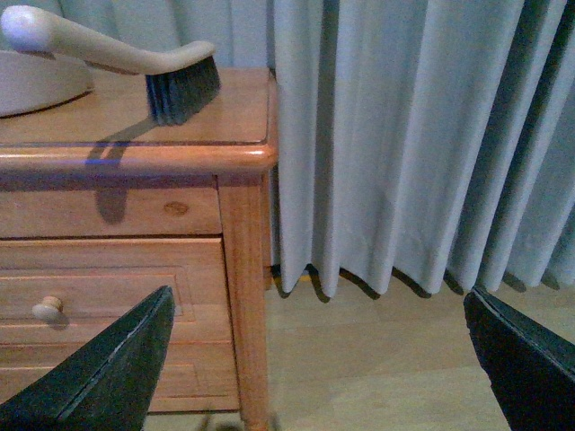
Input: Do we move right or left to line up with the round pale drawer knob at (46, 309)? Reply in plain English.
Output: The side of the gripper that the round pale drawer knob at (46, 309) is on is the left.
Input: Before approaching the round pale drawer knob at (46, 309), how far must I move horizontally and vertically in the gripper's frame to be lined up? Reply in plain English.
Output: The sideways and vertical offset from the gripper's axis to the round pale drawer knob at (46, 309) is 26.8 centimetres left and 20.4 centimetres down.
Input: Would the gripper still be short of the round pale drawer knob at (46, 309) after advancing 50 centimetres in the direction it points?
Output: No.
